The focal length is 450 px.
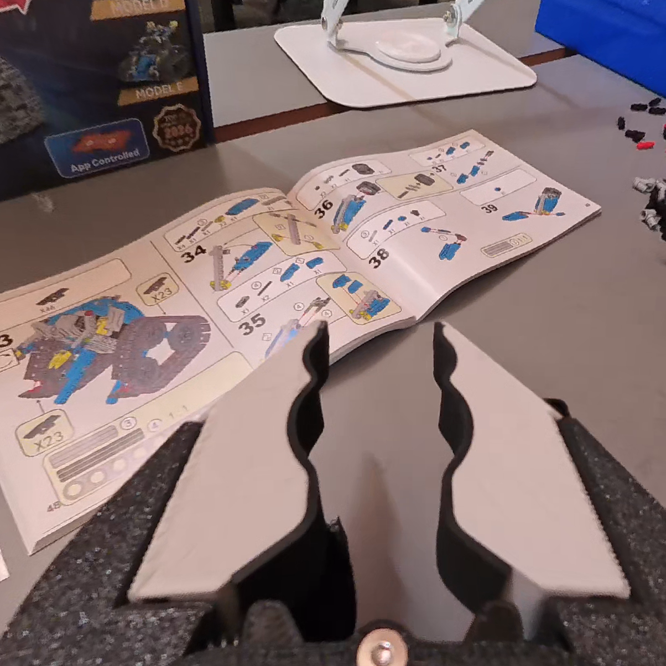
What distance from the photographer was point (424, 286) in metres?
0.240

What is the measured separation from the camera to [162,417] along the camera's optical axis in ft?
0.640

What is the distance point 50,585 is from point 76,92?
27.7cm

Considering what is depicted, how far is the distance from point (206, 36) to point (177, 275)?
0.331 metres

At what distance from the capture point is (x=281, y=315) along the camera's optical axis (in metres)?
0.219

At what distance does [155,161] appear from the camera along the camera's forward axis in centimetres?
32.2

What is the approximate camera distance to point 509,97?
41.9 cm

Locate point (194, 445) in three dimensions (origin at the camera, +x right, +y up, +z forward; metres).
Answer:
(-0.026, -0.022, 0.089)

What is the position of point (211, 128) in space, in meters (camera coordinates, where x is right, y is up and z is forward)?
(-0.079, 0.136, 0.329)

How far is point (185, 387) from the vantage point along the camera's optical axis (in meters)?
0.203

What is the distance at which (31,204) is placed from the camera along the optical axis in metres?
0.288

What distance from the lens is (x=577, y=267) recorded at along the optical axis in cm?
26.9

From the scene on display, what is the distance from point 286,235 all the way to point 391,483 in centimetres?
14.6

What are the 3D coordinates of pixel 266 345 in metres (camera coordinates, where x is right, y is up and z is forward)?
(-0.029, -0.007, 0.212)

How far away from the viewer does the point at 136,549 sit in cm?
6.9
